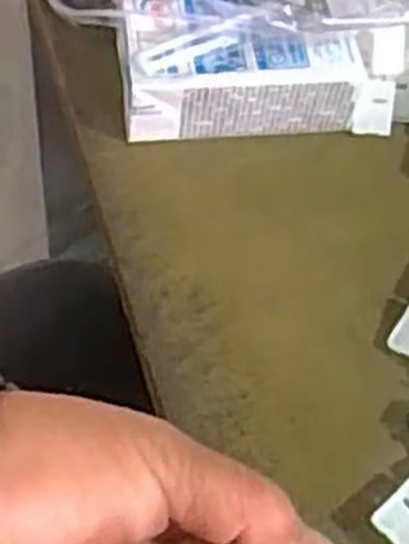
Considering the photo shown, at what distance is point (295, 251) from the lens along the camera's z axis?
1.380ft

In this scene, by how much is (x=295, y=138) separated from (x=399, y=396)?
129 millimetres

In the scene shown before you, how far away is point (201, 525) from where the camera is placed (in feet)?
0.834

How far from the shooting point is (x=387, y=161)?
0.446m

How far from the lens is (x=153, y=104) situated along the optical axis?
0.412m

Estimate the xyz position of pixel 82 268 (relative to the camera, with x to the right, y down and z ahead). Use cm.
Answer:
(-6.7, -0.3, 53.1)

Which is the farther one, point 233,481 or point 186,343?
point 186,343

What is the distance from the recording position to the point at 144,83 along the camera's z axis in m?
0.404

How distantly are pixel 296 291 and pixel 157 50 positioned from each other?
0.397ft

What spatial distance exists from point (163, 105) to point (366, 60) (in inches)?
3.77

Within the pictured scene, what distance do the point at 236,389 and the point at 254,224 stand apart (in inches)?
3.05

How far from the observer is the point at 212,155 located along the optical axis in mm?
441

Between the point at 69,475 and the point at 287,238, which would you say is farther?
the point at 287,238

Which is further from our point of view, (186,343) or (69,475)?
(186,343)

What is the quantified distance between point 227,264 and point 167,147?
0.215 feet

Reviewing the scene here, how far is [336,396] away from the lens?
393 millimetres

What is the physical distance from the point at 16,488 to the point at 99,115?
0.775 ft

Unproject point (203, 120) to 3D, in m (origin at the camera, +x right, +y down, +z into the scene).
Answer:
(-0.001, -0.069, 0.429)

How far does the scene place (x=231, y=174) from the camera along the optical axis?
43.7 cm

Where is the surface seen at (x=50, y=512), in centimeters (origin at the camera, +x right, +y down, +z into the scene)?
(-3.7, 5.8, 24.3)

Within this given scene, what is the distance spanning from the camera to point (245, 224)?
42.6 cm
